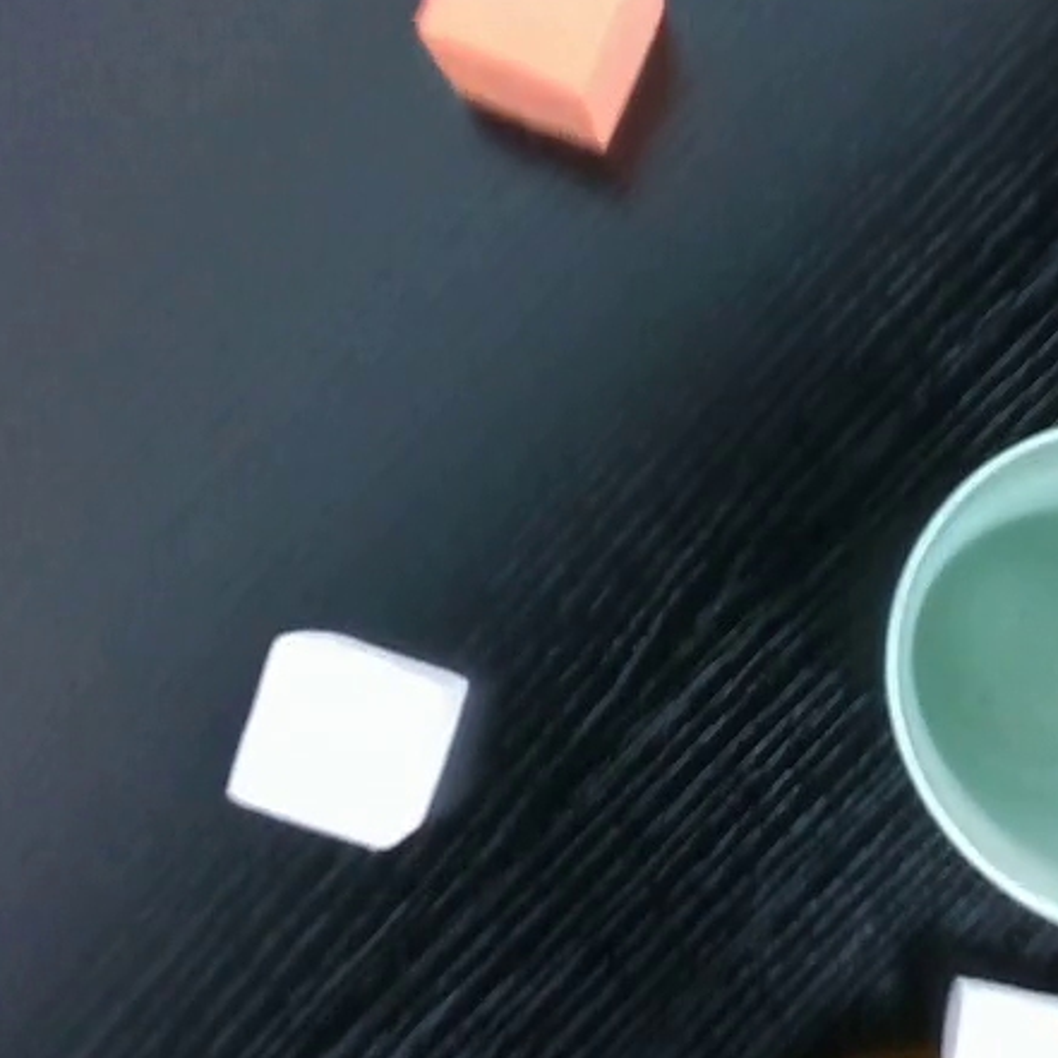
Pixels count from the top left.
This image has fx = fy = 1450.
Prompt: How wide must the gripper open to fit around the cube located at [353, 718] in centimetres? Round it.
Response: Something like 4 cm.

